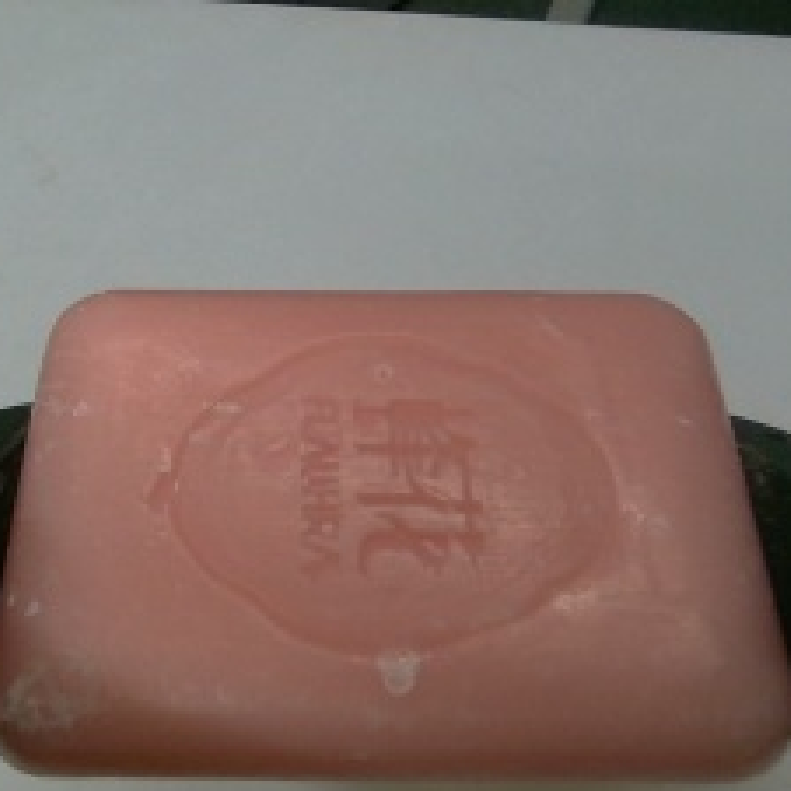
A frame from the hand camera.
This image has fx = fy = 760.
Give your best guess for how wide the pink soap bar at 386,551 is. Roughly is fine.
0.05 metres, roughly.
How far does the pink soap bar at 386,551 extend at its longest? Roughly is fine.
It's 0.07 metres long.
